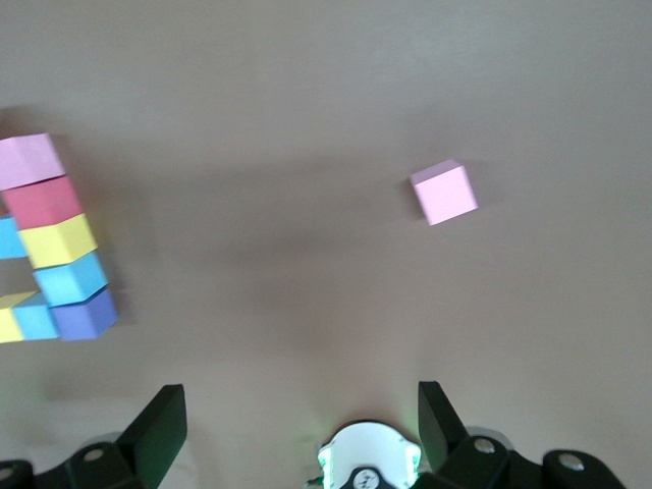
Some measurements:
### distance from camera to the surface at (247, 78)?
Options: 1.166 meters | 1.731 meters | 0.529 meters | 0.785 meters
0.529 meters

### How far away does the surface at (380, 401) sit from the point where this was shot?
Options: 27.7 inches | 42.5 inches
27.7 inches

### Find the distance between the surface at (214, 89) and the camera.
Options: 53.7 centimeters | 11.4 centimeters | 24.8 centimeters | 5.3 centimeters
53.7 centimeters

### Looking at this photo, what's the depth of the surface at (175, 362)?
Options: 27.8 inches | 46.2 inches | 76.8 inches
27.8 inches

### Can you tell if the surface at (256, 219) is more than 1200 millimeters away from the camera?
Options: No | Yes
No

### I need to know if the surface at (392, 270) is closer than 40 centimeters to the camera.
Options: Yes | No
No

